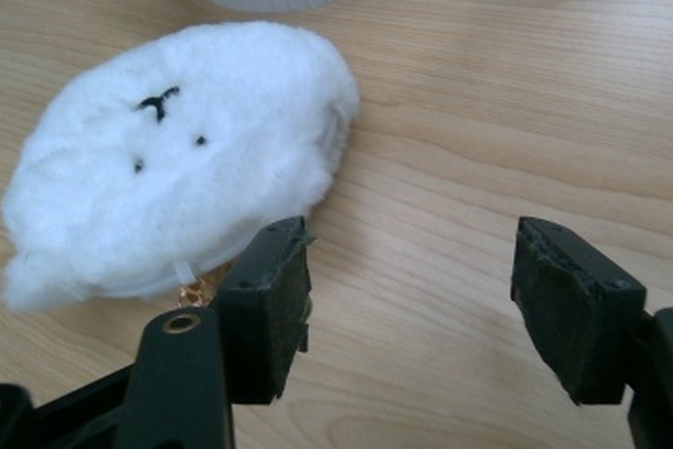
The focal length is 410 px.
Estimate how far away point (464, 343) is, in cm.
13.5
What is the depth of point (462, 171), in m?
0.16
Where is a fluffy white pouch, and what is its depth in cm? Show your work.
Location: (186, 144)
Endpoints: (12, 240), (348, 72)
Apparent size = √((348 − 12)² + (240 − 72)²) = 376 px
Actual size ≈ 13.8 cm
Distance = focal length × actual size / apparent size = 410 × 13.8 / 376 = 15.0 cm
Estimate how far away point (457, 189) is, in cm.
15.8
